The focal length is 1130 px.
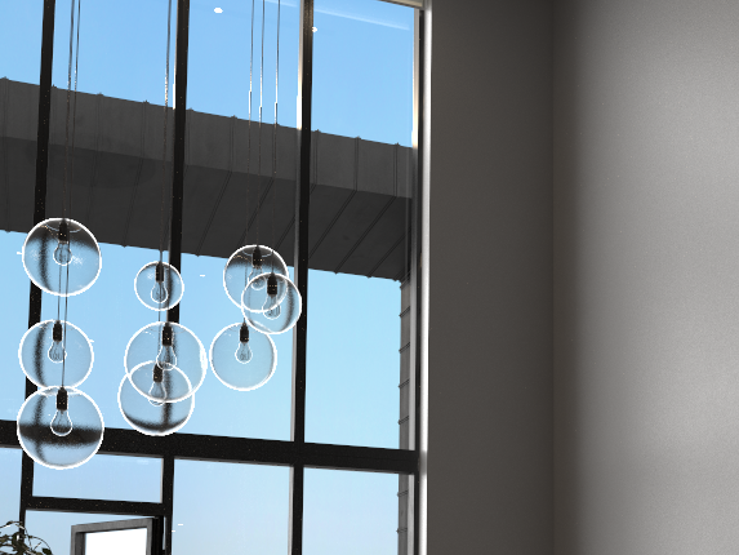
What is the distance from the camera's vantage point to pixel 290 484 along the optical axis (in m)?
7.57

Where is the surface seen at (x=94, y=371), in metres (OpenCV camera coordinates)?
(-1.78, 0.61, 7.48)

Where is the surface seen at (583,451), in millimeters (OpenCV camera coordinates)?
(1437, 1137, 7494)

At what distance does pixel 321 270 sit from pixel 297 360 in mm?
719

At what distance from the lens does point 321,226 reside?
825 centimetres

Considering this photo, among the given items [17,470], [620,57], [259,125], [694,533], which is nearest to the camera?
[694,533]

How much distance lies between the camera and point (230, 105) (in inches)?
328

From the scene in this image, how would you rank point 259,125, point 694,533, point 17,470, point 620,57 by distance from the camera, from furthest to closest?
point 259,125, point 620,57, point 17,470, point 694,533

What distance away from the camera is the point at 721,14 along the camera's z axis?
666 centimetres

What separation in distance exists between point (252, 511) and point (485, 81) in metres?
3.56

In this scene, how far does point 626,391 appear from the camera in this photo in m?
7.05

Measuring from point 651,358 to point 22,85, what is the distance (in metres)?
4.42

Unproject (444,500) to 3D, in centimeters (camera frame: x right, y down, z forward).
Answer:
(50, 149, 760)

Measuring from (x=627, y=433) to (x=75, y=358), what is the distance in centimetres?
408

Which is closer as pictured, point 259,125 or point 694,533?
point 694,533

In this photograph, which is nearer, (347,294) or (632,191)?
(632,191)

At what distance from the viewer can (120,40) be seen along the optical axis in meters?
8.25

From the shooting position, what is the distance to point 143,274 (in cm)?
406

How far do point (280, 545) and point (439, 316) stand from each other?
6.34 feet

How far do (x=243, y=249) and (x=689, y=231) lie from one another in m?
3.55

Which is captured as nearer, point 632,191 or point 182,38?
point 632,191

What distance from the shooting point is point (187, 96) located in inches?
325

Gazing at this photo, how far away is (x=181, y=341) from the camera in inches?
133
